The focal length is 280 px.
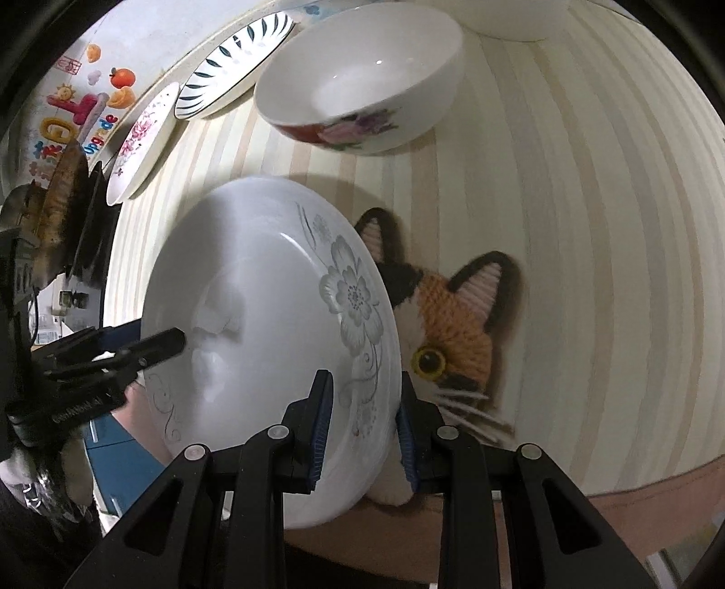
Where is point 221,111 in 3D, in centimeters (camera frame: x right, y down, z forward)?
(-14.6, -20.6, 21.4)

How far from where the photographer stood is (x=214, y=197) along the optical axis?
0.454 feet

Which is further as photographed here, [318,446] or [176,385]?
[176,385]

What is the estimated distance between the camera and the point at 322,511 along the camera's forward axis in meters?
0.099

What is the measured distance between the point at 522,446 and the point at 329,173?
6.54 inches

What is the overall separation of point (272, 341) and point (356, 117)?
11.7 cm

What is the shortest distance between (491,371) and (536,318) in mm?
33

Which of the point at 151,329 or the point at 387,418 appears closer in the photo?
the point at 387,418

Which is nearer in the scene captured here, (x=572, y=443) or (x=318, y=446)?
(x=318, y=446)

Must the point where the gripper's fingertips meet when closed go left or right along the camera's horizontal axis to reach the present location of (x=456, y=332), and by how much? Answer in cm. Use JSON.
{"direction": "right", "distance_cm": 4.3}

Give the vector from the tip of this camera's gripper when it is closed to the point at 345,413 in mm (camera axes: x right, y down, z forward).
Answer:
(-8, 11, -9)

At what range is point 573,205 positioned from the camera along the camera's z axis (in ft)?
0.345

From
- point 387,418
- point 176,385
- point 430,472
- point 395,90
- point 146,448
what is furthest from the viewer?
point 146,448

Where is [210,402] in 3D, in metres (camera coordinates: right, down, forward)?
(-0.102, 0.064, 0.163)

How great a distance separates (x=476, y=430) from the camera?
0.118 metres

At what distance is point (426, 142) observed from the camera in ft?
0.444

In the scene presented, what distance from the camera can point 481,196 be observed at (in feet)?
0.406

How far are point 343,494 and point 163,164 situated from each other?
1.251 ft

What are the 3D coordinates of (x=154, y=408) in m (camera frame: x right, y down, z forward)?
(-0.149, 0.073, 0.153)

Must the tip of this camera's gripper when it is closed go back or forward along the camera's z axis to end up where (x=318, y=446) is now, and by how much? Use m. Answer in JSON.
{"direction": "back", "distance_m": 0.053}

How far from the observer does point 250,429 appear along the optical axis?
5.85 inches

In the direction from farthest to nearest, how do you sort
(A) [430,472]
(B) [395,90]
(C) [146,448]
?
(C) [146,448]
(B) [395,90]
(A) [430,472]

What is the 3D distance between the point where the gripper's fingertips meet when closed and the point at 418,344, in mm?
32

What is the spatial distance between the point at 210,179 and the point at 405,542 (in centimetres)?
31.0

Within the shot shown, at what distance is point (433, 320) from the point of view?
0.129 meters

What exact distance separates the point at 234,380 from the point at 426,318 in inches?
4.66

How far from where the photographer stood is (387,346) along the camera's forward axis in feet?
0.320
